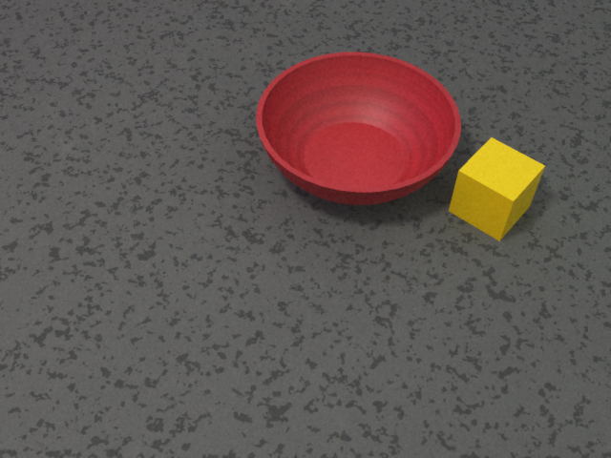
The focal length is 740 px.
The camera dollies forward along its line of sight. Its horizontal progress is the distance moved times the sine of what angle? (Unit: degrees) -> 39°
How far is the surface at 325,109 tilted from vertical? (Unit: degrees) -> 48°
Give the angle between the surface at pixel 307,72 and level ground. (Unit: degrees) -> 75°
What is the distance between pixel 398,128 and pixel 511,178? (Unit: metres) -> 0.081 m
